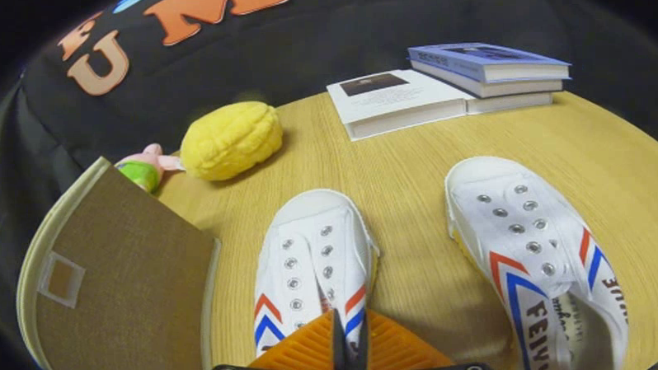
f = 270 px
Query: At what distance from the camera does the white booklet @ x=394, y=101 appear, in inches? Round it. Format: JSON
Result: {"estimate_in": 14}
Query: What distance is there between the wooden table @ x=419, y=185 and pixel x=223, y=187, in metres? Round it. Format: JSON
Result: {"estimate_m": 0.28}
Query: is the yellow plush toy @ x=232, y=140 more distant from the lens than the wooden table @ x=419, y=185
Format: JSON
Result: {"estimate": true}
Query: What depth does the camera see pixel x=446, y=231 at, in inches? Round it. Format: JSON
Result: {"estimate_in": 7}
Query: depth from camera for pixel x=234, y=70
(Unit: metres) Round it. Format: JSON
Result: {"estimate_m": 0.66}
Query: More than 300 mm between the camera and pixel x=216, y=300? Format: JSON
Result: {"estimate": false}
